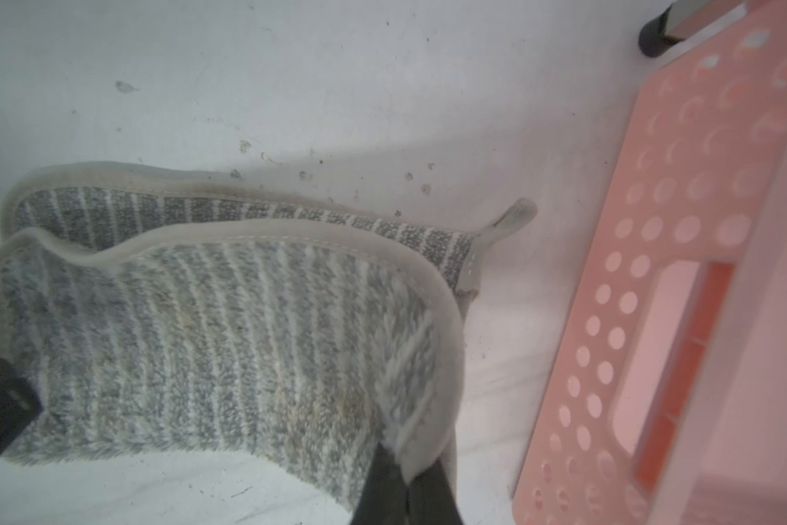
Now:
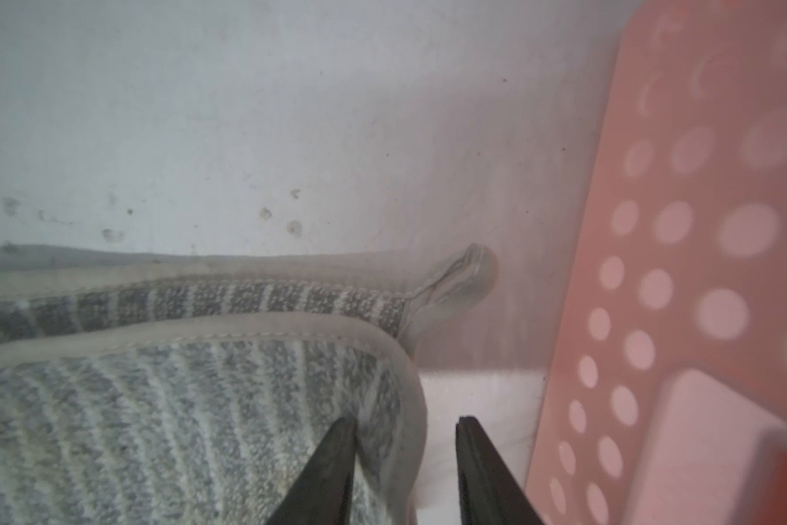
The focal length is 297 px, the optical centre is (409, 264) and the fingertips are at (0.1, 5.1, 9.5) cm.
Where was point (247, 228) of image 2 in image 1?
[395, 184]
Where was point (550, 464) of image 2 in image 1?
[568, 366]
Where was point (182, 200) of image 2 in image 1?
[357, 159]
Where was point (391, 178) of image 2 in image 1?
[494, 164]
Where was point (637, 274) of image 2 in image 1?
[641, 223]
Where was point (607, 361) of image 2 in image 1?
[617, 282]
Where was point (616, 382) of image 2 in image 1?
[623, 291]
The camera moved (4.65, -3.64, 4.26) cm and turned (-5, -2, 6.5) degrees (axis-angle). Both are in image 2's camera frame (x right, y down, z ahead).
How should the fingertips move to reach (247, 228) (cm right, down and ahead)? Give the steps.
Same point in image 1: (395, 184)
Lens distortion: small
With the camera's turn undone = (395, 184) rotated by (5, 2, -6.5) degrees = (394, 157)
Shift in x = 394 - 247 = 147 px
Pixels from centre = 394 - 409 = -15 px
Depth = (focal length * move right - pixels from centre * move ahead) / shift = (297 * 4.65 - (-15) * 4.26) / 147 = (1381.05 - (-63.9)) / 147 = 1444.95 / 147 = 9.8 cm
Right of the camera = (x - centre x) * depth / focal length = (247 - 409) * 9.8 / 297 = -5.3 cm
Down from the camera = (y - centre y) * depth / focal length = (228 - 264) * 9.8 / 297 = -1.2 cm
Offset = (right, down, depth) - fingertips = (-5.3, -1.2, 9.8) - (0.1, 5.1, 9.5) = (-5.4, -6.3, 0.3) cm
If I closed now, would that point be between the fingertips? no
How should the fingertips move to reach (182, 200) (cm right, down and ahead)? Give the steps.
Same point in image 1: (357, 159)
Lens distortion: small
With the camera's turn undone = (357, 159) rotated by (5, 2, -6.5) degrees = (353, 136)
Shift in x = 353 - 182 = 171 px
Pixels from centre = 353 - 409 = -56 px
Depth = (focal length * move right - pixels from centre * move ahead) / shift = (297 * 4.65 - (-56) * 4.26) / 171 = (1381.05 - (-238.56)) / 171 = 1619.61 / 171 = 9.5 cm
Right of the camera: about -7.3 cm
Down from the camera: about -1.9 cm
Offset = (right, down, depth) - fingertips = (-7.3, -1.9, 9.5) - (0.1, 5.1, 9.5) = (-7.4, -7.0, 0.0) cm
If I closed now, would that point be between the fingertips? no
